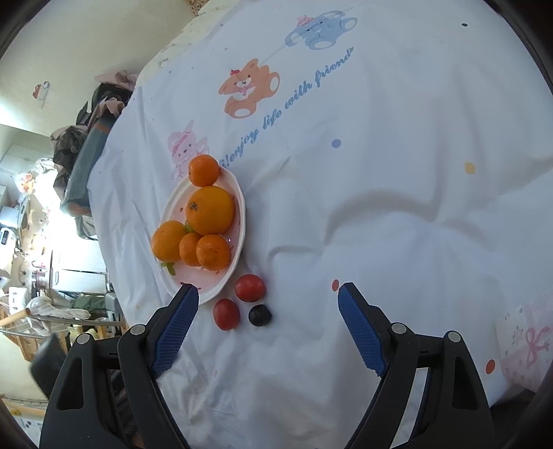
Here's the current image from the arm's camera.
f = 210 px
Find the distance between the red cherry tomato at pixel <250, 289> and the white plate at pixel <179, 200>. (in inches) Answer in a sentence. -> Measured point to point, the red cherry tomato at pixel <250, 289> and the white plate at pixel <179, 200> are 8.3 inches apart.
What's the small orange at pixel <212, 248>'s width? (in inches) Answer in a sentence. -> The width across the small orange at pixel <212, 248> works out to 1.6 inches.
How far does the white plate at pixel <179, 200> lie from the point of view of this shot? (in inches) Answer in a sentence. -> The depth of the white plate at pixel <179, 200> is 13.2 inches.
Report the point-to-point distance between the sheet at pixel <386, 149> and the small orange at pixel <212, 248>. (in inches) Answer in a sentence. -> The 3D distance between the sheet at pixel <386, 149> and the small orange at pixel <212, 248> comes to 8.2 inches.
